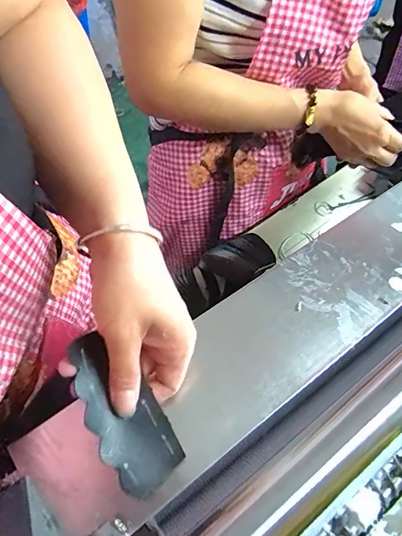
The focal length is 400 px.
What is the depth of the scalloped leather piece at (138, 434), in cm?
27.8
